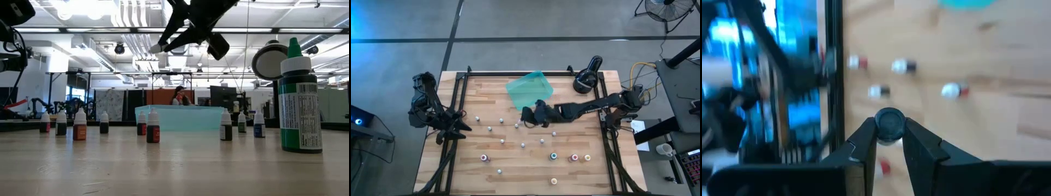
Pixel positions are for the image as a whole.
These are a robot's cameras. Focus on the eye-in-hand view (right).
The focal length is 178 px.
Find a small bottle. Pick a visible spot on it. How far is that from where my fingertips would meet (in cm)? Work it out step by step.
Where the fingertips would meet: pixel (892, 128), depth ≈ 10.9 cm
Small bottle: pixel (889, 125), depth ≈ 10.1 cm
Forward = object depth - fingertip depth = 10.1 - 10.9 = -0.8 cm
Right of the fingertips ≈ -0.3 cm
Down from the fingertips ≈ -0.3 cm
Total distance = sqrt(forward^2 + right^2 + down^2) = sqrt((-0.8)^2 + (-0.3)^2 + (-0.3)^2) = 0.9 cm
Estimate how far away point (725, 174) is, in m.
0.035
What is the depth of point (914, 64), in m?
0.307
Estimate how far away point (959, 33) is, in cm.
24.5
